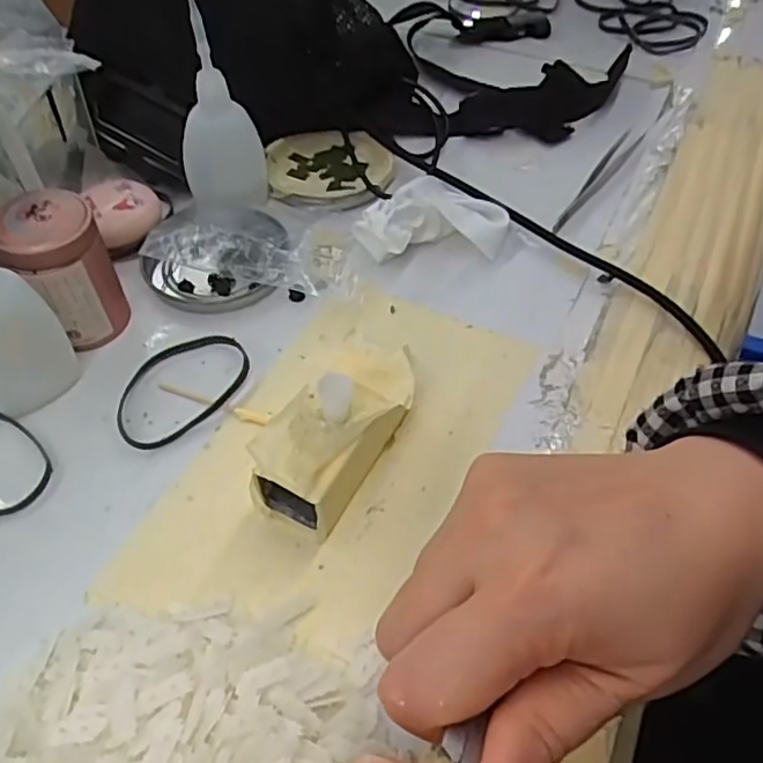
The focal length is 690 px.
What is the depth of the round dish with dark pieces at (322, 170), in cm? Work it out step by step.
Endpoints: (268, 177), (394, 164)
Actual span ≈ 7.9 cm
Span in pixels = sqrt((394 - 268)^2 + (177 - 164)^2) = 127 px
Distance from the camera = focal length * actual span / span in pixels = 690 * 7.9 / 127 = 42.9 cm
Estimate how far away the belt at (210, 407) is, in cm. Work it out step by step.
Endpoints: (117, 429), (241, 344)
Actual span ≈ 7.1 cm
Span in pixels = sqrt((241 - 117)^2 + (429 - 344)^2) = 150 px
Distance from the camera = focal length * actual span / span in pixels = 690 * 7.1 / 150 = 32.7 cm
